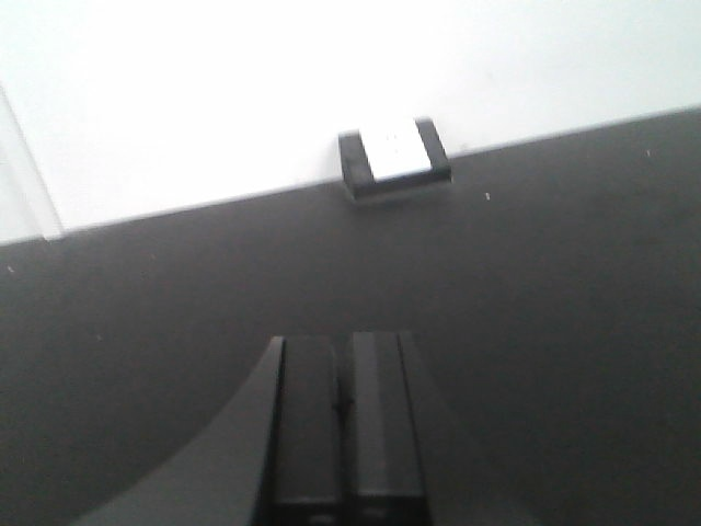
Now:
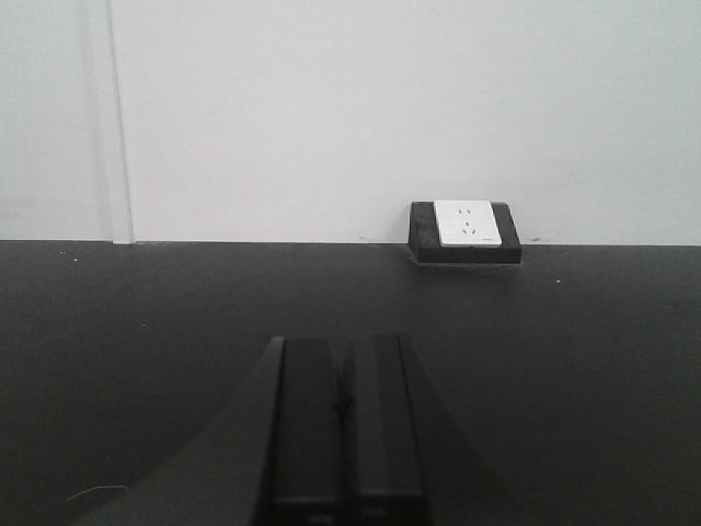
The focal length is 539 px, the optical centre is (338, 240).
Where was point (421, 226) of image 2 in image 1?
[352, 161]
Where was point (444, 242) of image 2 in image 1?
[376, 176]
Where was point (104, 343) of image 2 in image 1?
[63, 366]
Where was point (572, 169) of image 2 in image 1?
[489, 72]
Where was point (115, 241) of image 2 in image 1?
[45, 237]
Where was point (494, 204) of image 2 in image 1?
[419, 122]
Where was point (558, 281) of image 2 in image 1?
[487, 194]
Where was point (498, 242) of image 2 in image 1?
[428, 165]
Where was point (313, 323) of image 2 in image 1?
[264, 297]
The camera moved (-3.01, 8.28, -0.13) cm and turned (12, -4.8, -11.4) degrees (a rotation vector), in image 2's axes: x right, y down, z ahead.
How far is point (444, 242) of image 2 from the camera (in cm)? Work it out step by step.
Match in image 1: (376, 176)
Lens distortion: small
Without the rotation = (376, 176) rotated by (-12, 4.8, 11.4) degrees = (422, 302)
Shift in y = 302 - 242 = 60 px
Pixels from centre = 302 - 240 = 62 px
Depth = (focal length * move down - pixels from centre * move ahead) / shift = (539 * 8.28 - 62 * (-0.13)) / 60 = (4462.92 - (-8.06)) / 60 = 4470.98 / 60 = 74.5 cm
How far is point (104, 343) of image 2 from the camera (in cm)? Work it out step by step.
Match in image 1: (63, 366)
Lens distortion: small
Without the rotation = (63, 366) rotated by (-12, 4.8, 11.4) degrees = (72, 428)
Shift in y = 428 - 343 = 85 px
Pixels from centre = 428 - 240 = 188 px
Depth = (focal length * move down - pixels from centre * move ahead) / shift = (539 * 8.28 - 188 * (-0.13)) / 85 = (4462.92 - (-24.44)) / 85 = 4487.36 / 85 = 52.8 cm
